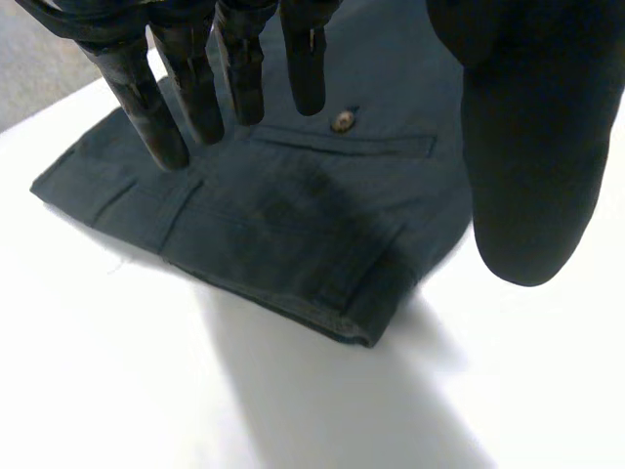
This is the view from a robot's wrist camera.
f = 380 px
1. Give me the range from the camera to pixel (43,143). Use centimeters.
59.1 cm
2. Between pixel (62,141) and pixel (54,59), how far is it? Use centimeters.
16.8 cm
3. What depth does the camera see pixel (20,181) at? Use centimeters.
53.6 cm
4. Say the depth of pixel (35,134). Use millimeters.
614 mm
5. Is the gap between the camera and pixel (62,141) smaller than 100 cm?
yes
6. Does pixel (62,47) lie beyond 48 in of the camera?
no
